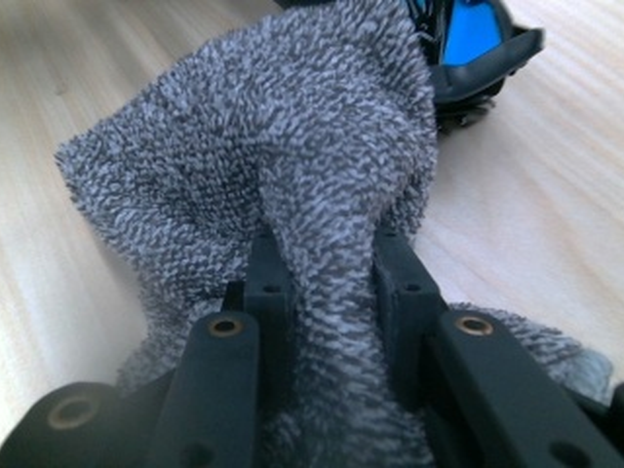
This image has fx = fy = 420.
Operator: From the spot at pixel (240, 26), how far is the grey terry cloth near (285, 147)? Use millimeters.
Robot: The straight-line distance between the spot at pixel (240, 26) and the grey terry cloth near (285, 147) is 112 mm.
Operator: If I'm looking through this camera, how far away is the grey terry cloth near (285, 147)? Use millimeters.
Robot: From the viewpoint of this photo, the grey terry cloth near (285, 147) is 90 mm away.
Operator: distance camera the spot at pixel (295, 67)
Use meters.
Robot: The camera is separated from the spot at pixel (295, 67) by 0.098 m.
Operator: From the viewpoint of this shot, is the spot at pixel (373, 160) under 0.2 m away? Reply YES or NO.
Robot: YES
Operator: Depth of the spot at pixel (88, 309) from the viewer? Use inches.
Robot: In this image, the depth of the spot at pixel (88, 309) is roughly 5.0 in.
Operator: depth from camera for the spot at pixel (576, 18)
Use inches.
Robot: The camera is separated from the spot at pixel (576, 18) by 6.3 in.
